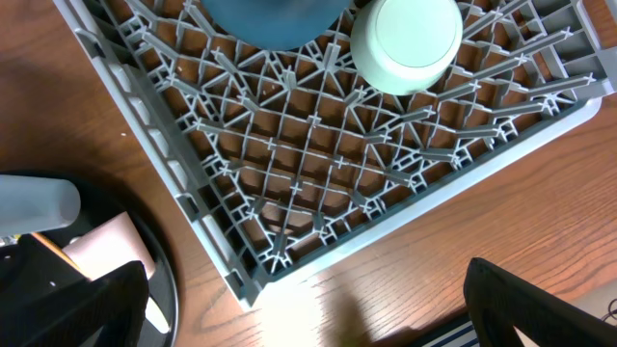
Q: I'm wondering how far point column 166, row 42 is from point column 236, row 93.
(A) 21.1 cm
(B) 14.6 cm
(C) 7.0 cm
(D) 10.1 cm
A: D
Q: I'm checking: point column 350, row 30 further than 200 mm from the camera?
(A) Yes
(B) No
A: A
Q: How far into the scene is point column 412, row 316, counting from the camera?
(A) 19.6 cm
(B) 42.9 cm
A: B
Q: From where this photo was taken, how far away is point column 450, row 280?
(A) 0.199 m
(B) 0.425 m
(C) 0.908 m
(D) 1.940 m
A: B
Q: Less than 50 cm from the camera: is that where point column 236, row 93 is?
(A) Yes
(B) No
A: A
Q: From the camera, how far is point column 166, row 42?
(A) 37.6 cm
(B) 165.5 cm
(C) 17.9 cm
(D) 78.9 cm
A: A
